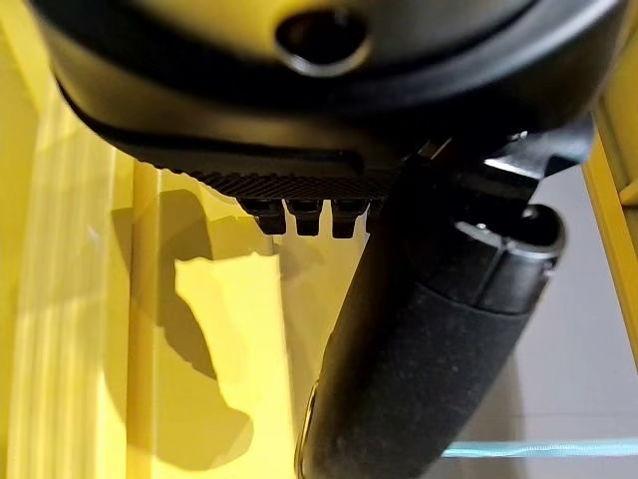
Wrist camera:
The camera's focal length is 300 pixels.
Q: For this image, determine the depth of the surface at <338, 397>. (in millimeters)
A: 67 millimeters from the camera.
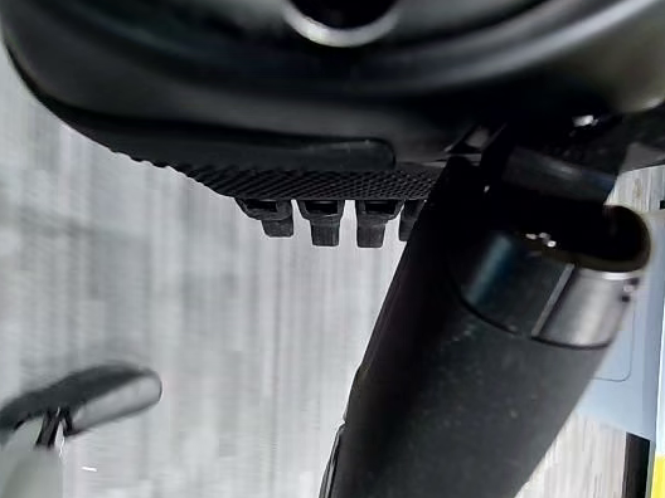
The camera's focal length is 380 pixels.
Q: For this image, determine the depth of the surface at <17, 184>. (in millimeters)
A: 480 millimeters from the camera.
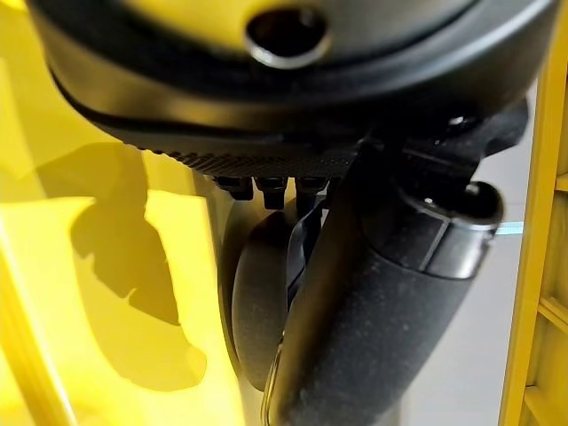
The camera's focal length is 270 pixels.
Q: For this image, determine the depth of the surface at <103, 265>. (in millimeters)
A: 98 millimeters from the camera.
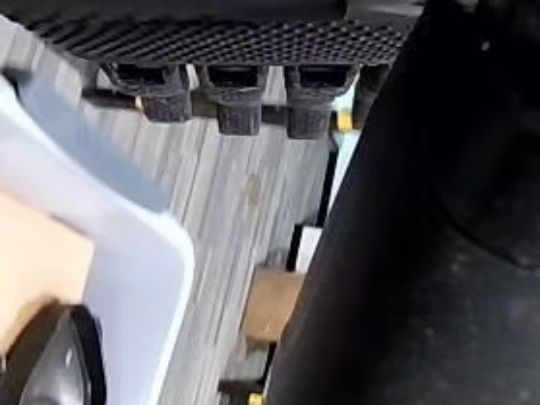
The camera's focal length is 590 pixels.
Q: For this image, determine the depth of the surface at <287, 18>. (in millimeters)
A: 63 millimeters from the camera.
